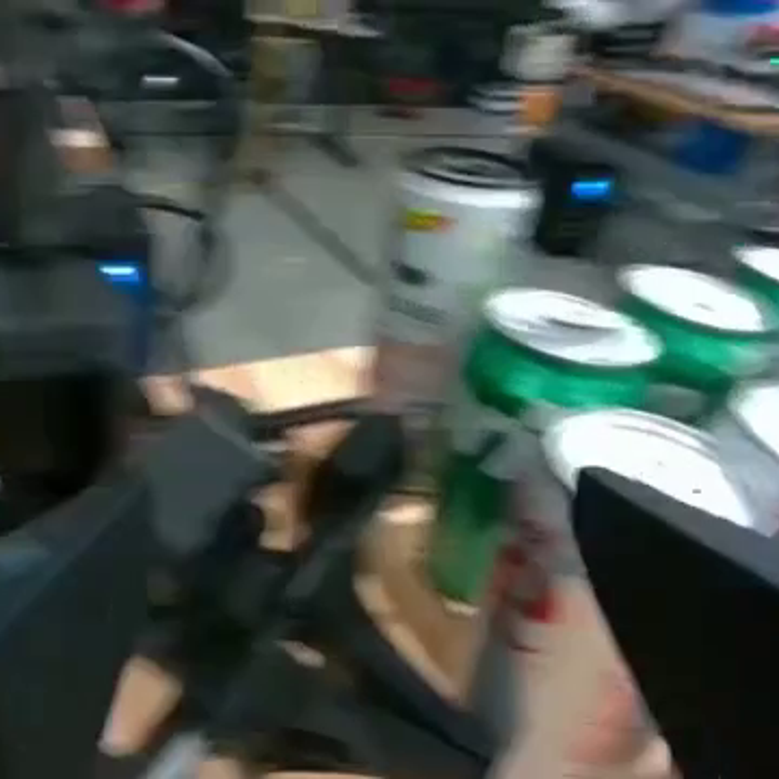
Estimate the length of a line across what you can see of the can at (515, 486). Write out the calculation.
Physical span ≈ 12.3 cm
Opposite edges: (474, 600), (584, 299)
Span in the image = √((584 - 474)² + (600 - 299)²) = 320 px
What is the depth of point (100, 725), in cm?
8.5
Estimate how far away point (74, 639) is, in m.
0.077
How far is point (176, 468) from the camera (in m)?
0.198
